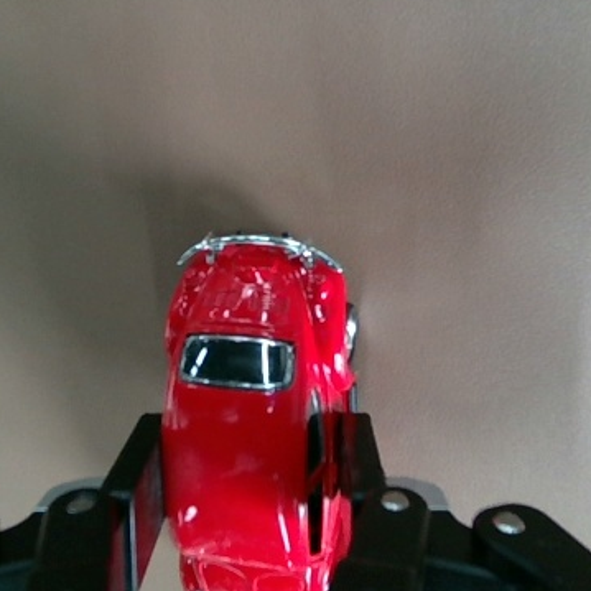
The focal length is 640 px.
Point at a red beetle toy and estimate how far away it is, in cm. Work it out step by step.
Pixel: (260, 321)
Endpoints: (162, 412), (335, 417)
Size in the image = √((335 − 162)² + (417 − 412)²) = 173 px
Actual size ≈ 3.7 cm
Depth = focal length × actual size / size in the image = 640 × 3.7 / 173 = 13.7 cm
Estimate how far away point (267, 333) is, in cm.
13.0
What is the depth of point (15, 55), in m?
0.168
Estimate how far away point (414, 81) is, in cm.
14.3
